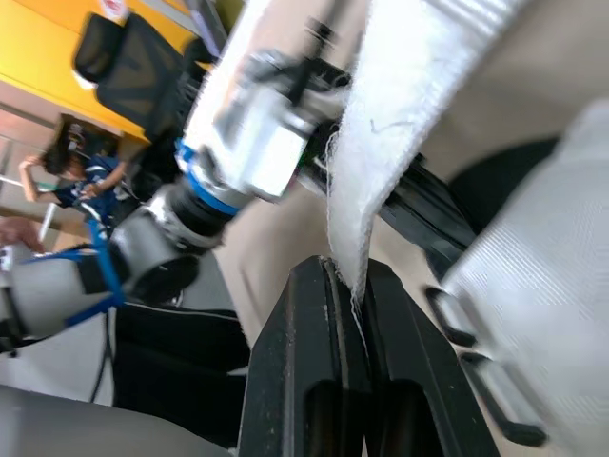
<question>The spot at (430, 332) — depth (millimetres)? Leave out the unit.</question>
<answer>65</answer>
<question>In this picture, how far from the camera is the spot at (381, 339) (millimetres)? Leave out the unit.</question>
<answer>62</answer>
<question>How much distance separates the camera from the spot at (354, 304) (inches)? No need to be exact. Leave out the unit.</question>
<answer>3</answer>
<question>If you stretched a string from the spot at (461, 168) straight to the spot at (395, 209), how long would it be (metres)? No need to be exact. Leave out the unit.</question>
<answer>0.05</answer>
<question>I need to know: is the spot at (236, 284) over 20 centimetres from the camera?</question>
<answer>yes</answer>
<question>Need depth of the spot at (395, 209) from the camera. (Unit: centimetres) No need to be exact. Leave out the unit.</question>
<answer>18</answer>
